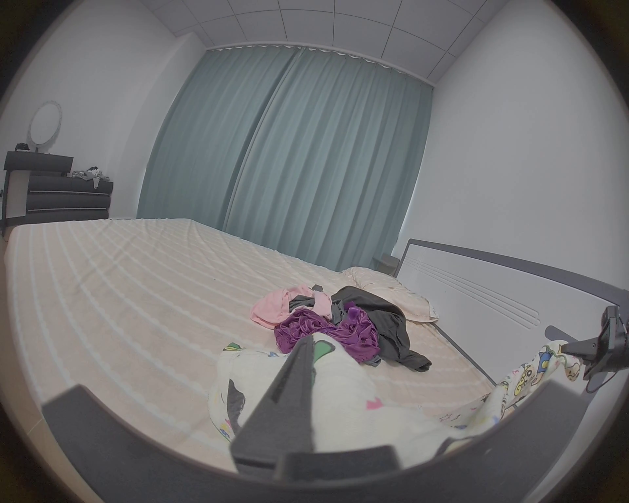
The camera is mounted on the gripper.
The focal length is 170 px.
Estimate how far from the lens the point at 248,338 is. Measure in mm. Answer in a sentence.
Along the camera's viewing axis, the point at 248,338 is 369 millimetres out.
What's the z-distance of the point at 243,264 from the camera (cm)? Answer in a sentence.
In this image, the depth of the point at 243,264 is roughly 82.8 centimetres.
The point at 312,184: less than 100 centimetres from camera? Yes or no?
No
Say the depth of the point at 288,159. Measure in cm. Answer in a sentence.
The camera sees the point at 288,159 at a depth of 154.8 centimetres.
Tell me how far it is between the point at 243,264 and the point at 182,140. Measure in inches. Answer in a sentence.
The 3D distance between the point at 243,264 and the point at 182,140 comes to 80.0 inches.
